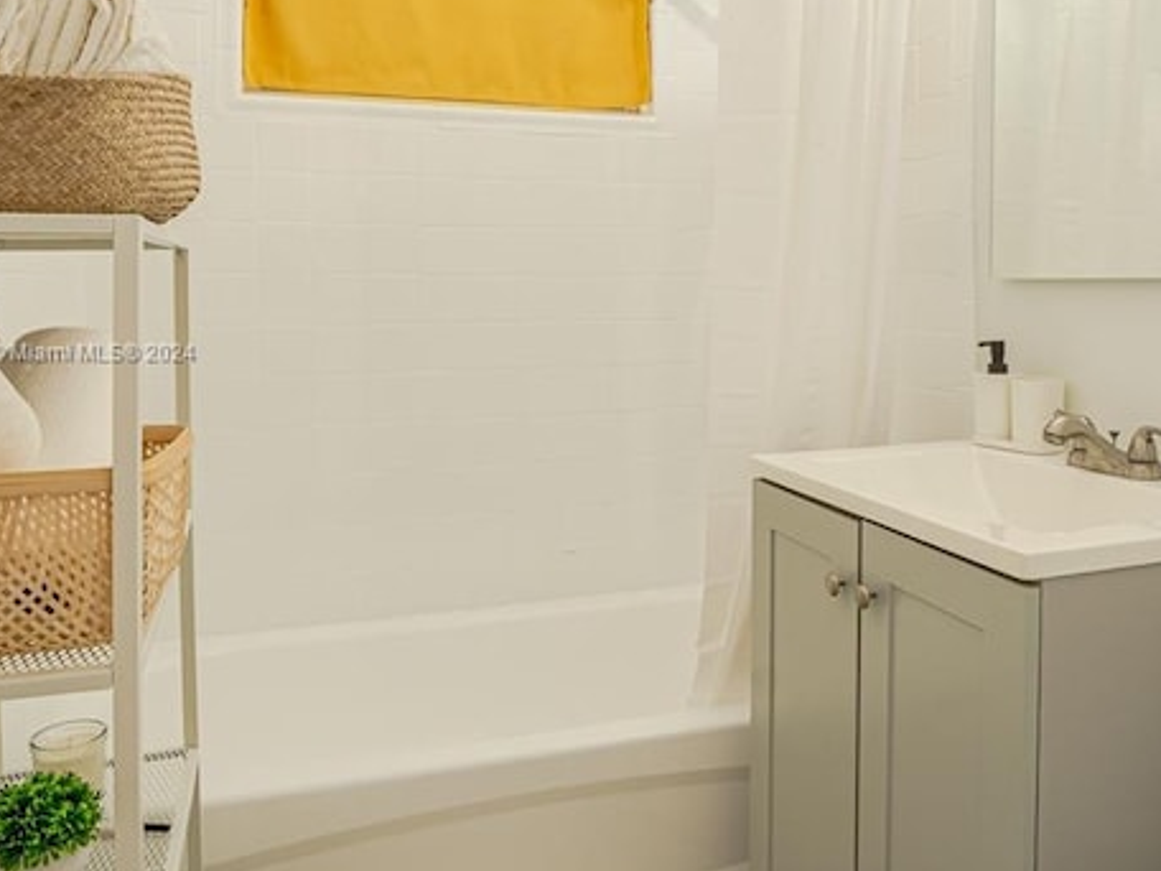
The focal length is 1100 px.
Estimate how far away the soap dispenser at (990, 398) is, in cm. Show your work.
Opposite edges: (992, 339), (992, 444)
Actual span: about 18.0 cm
Span in the image = 444 - 339 = 105 px
Depth = focal length * actual span / span in the image = 1100 * 18.0 / 105 = 188.6 cm
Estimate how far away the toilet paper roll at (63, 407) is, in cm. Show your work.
Opposite edges: (56, 327), (56, 470)
Actual span: about 12.5 cm
Span in the image = 470 - 327 = 143 px
Depth = focal length * actual span / span in the image = 1100 * 12.5 / 143 = 96.2 cm
